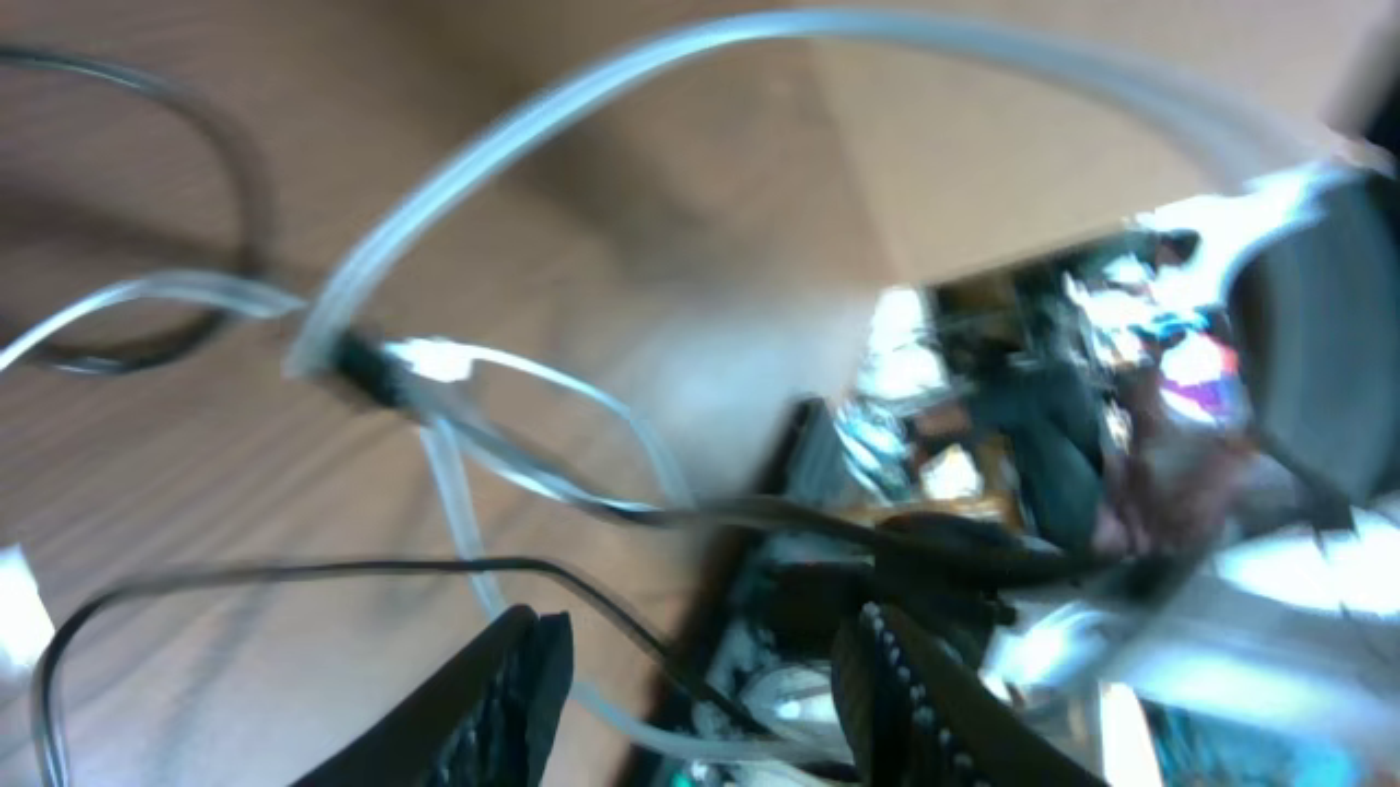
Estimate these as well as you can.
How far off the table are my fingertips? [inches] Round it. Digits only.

8

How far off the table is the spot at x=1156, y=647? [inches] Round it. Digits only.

9

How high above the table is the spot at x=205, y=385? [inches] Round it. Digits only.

0

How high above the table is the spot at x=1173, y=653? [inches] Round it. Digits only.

10

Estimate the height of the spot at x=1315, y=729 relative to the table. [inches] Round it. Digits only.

11

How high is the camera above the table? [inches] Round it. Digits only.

10

